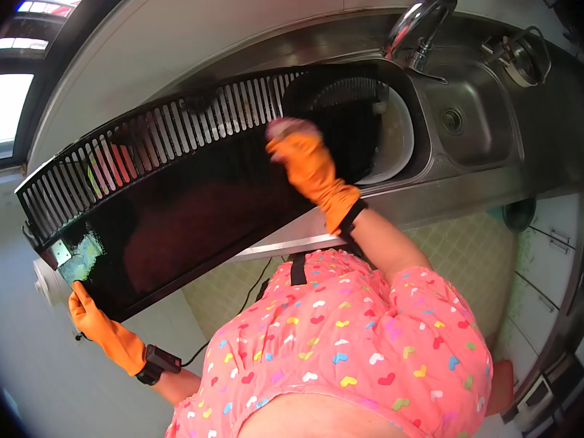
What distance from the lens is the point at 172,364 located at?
0.928 ft

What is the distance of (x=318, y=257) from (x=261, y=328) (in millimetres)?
293

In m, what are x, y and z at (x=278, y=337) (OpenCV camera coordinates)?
(-0.015, 0.135, 0.228)

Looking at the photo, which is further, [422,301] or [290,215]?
[290,215]

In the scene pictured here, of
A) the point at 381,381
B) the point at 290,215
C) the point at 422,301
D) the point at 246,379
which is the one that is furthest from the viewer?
the point at 290,215

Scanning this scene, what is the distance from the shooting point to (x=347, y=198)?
1.337 feet

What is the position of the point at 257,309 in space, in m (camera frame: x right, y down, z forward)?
(-0.053, 0.140, 0.324)

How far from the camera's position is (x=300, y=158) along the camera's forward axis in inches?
15.08

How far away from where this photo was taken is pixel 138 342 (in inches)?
10.51

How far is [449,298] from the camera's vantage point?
0.221 meters

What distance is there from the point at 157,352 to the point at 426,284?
1.403ft

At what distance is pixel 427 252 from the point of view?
1.227 m

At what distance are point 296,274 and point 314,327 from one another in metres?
0.235

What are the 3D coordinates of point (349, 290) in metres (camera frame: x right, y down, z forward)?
(0.074, 0.092, 0.272)

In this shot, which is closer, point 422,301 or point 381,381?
point 381,381

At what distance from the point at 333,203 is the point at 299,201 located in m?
0.114

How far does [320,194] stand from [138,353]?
439 millimetres

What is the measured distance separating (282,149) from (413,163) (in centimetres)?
37.0

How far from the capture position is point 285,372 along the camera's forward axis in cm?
18.7

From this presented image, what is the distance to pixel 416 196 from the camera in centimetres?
49.1

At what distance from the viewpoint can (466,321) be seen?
0.526 feet

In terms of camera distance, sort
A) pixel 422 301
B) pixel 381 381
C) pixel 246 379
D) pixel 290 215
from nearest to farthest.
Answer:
pixel 381 381, pixel 246 379, pixel 422 301, pixel 290 215
